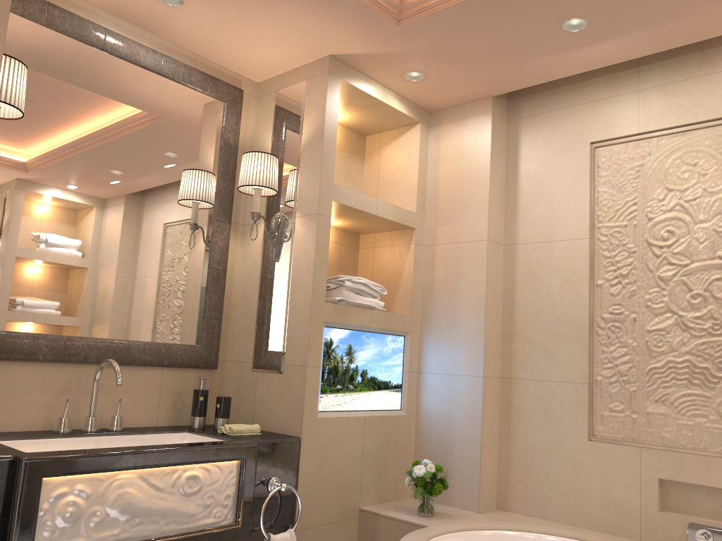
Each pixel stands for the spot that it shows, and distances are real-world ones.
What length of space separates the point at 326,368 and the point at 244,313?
498mm

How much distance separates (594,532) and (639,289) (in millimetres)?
1022

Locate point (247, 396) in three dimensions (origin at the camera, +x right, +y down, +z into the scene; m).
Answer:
(-0.50, 0.56, 2.77)

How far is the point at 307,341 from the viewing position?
2570 mm

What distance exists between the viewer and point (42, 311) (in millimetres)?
2246

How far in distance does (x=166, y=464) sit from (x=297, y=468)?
631 mm

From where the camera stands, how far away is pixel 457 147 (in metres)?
3.16

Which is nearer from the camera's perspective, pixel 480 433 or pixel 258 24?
pixel 258 24

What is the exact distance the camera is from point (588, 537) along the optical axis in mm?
2481

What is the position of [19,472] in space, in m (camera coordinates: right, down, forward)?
(-0.92, 0.54, 1.68)

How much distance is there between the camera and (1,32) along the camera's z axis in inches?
58.6

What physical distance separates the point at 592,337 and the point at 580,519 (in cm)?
76

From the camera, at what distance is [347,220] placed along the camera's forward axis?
3.08 meters

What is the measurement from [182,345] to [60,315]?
52 cm

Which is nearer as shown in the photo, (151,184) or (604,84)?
(151,184)

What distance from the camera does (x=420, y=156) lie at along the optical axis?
3224mm

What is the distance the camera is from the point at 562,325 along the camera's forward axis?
281cm

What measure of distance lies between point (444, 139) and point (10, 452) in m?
2.35

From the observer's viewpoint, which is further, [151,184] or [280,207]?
[280,207]

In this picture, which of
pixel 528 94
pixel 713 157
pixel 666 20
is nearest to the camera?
pixel 666 20

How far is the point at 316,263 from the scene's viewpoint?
2624 millimetres

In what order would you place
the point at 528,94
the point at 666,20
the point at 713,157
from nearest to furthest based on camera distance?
the point at 666,20
the point at 713,157
the point at 528,94

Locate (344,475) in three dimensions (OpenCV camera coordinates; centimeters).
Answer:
(-7, 88, 268)
